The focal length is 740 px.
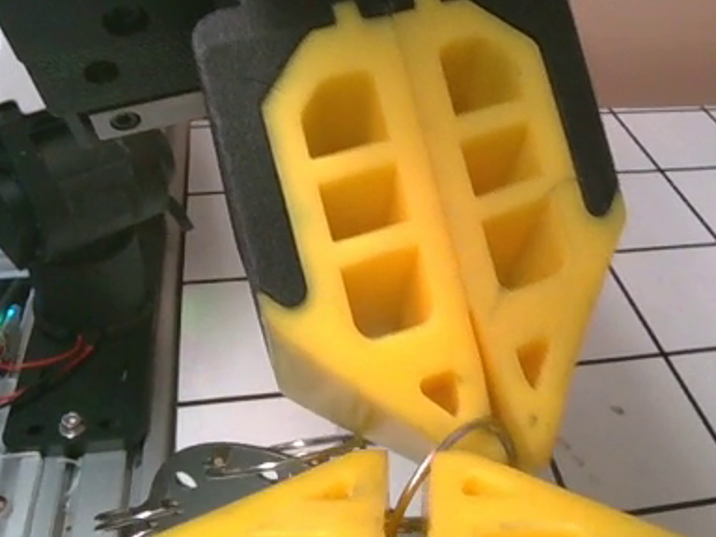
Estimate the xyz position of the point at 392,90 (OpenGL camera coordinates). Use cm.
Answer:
(0.4, 2.3, -9.4)

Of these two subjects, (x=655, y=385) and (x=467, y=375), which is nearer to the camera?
(x=467, y=375)

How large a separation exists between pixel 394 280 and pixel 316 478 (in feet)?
0.090

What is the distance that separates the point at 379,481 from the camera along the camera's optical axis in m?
0.082

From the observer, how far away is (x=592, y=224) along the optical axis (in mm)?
97

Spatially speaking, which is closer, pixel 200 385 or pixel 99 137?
pixel 99 137

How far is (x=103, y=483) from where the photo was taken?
1.255ft

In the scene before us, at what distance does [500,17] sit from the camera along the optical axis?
0.319 ft

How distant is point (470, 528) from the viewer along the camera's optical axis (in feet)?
0.233

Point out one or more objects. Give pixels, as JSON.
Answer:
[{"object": "keyring", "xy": [427, 461]}]

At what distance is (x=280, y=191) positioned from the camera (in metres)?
0.091

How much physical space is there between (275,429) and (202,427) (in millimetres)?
39

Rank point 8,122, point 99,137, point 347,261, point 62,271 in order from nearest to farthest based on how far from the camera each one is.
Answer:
point 347,261 < point 99,137 < point 8,122 < point 62,271

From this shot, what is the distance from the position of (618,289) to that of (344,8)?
0.454m

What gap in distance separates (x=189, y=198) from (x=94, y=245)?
0.181 meters

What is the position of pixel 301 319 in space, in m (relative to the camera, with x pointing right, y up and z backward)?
(-0.007, -0.006, -0.091)

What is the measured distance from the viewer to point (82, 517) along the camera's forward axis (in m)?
0.369

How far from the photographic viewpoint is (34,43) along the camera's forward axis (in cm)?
11.0
